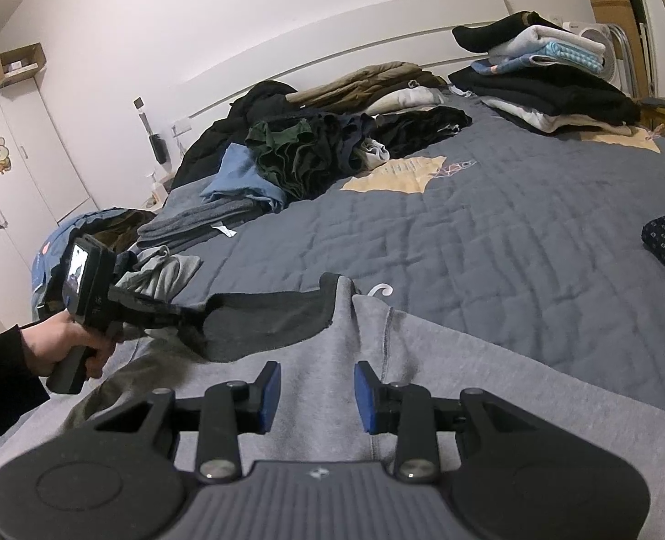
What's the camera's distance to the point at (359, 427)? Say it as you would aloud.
twenty-three centimetres
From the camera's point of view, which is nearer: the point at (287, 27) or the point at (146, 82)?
the point at (287, 27)
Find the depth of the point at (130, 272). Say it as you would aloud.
forty-nine centimetres
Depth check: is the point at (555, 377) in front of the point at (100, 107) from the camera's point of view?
yes
